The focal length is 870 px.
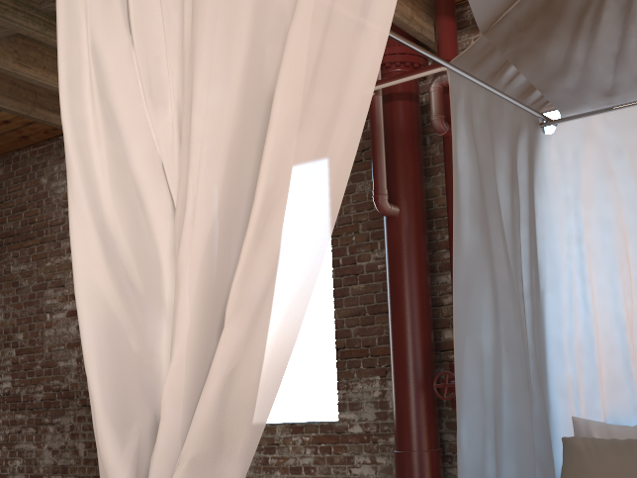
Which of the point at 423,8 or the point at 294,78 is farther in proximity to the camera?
the point at 423,8

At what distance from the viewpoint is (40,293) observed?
25.2 ft

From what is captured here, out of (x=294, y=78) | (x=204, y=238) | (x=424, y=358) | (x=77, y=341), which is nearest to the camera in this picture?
(x=294, y=78)

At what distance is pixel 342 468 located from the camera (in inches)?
215

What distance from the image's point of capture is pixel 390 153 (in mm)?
5131

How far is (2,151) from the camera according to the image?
320 inches

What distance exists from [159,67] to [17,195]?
22.6 feet

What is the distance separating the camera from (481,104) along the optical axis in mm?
3042

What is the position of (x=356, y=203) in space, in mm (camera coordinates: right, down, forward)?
(248, -229, 5646)

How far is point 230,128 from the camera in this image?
1.38 m

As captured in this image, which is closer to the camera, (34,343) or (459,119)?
(459,119)

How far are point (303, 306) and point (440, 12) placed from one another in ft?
13.3

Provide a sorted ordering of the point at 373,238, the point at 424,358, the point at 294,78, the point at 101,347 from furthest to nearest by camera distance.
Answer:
the point at 373,238
the point at 424,358
the point at 101,347
the point at 294,78

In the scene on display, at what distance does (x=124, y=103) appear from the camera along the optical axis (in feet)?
5.16

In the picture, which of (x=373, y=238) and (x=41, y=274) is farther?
(x=41, y=274)

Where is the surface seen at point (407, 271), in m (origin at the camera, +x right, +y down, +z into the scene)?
(0.51, 0.19, 4.98)

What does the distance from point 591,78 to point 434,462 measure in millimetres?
2492

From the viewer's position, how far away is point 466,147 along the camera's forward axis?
2905 mm

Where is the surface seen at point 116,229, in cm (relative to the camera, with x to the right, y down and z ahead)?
(-34, -2, 153)

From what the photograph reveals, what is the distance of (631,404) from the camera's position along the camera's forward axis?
310cm

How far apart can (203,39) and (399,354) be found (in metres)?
3.71

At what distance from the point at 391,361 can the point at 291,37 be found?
389 cm

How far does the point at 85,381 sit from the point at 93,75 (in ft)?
19.5
